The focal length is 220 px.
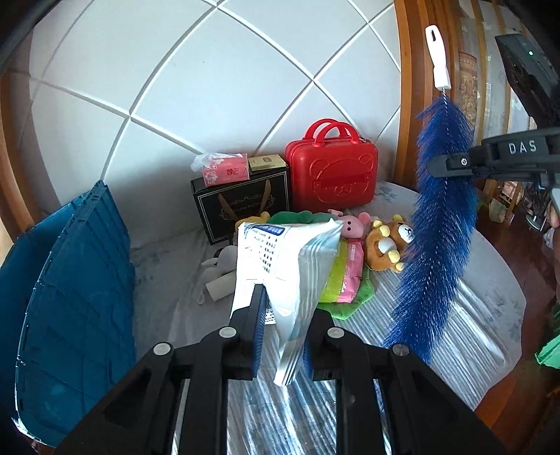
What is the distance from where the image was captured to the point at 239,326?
83mm

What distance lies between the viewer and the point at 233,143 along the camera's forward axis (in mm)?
626

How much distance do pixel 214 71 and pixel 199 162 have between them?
11.23 inches

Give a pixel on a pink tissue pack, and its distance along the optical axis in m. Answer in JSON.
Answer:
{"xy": [224, 167], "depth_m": 0.510}

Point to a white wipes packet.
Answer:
(283, 266)

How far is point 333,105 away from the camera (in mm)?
672

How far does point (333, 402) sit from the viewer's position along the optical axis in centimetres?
28.3

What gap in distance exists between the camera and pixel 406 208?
0.702m

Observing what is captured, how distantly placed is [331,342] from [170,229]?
2.412 feet

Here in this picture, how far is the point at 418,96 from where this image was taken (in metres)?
0.640

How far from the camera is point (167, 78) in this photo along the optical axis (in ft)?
1.370

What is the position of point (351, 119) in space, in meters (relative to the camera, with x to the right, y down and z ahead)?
(0.287, -0.469, 0.735)

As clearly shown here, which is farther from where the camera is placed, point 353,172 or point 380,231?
point 353,172

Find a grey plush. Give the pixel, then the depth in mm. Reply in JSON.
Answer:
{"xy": [220, 266], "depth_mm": 495}

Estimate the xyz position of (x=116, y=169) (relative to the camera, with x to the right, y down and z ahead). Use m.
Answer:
(-0.498, -0.207, 0.492)

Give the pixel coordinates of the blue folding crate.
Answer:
[70,298]

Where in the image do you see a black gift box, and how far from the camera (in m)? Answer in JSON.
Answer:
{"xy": [242, 203], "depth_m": 0.594}

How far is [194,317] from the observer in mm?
438

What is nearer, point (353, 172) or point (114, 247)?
point (114, 247)

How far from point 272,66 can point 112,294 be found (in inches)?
28.91

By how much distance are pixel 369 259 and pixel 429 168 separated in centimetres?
37.0

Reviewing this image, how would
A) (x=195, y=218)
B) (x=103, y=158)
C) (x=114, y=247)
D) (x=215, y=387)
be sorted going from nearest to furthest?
(x=215, y=387) < (x=114, y=247) < (x=103, y=158) < (x=195, y=218)

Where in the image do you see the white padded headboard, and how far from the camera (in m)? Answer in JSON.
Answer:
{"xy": [210, 87], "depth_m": 0.490}
